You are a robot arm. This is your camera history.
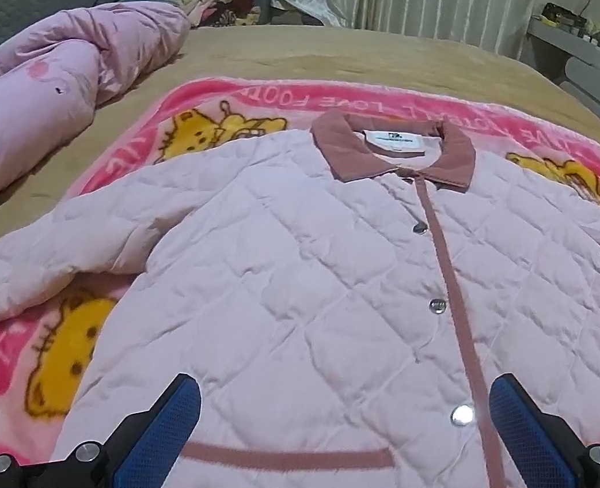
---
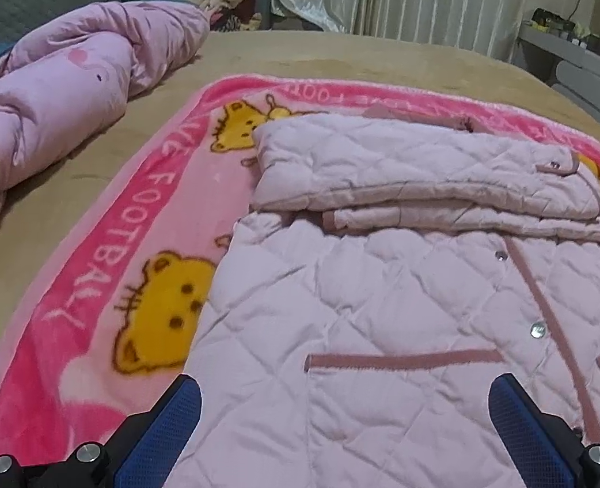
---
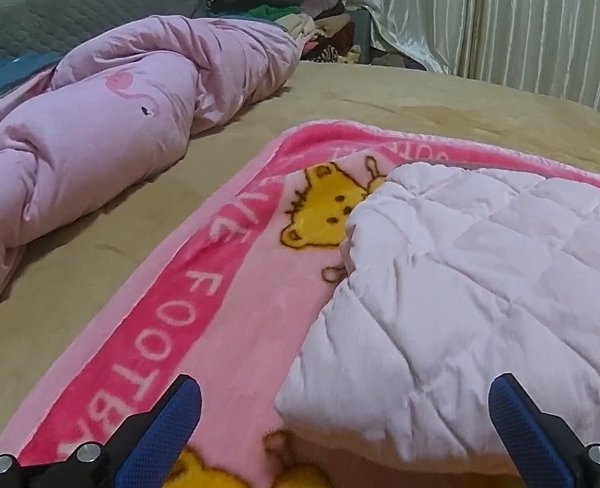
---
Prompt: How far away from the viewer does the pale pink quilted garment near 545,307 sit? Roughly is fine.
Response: 16 cm

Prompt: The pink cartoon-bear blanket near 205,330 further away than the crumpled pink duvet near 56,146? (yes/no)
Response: No

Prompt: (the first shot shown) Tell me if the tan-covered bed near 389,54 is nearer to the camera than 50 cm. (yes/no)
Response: No

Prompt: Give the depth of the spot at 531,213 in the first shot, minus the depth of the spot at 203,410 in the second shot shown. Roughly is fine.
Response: 18 cm

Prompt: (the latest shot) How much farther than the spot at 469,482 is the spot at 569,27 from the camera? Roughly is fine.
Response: 148 cm

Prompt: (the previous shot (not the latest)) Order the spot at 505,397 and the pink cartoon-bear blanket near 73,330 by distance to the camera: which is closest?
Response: The spot at 505,397

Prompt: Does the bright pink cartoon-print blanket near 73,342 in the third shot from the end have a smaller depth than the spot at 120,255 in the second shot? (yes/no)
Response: Yes

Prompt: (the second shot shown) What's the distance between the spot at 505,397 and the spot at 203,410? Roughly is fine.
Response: 17 cm

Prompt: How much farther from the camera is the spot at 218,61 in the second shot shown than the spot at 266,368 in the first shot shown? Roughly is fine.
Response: 85 cm

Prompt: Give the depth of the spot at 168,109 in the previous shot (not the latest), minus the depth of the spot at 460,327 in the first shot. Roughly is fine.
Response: 48 cm

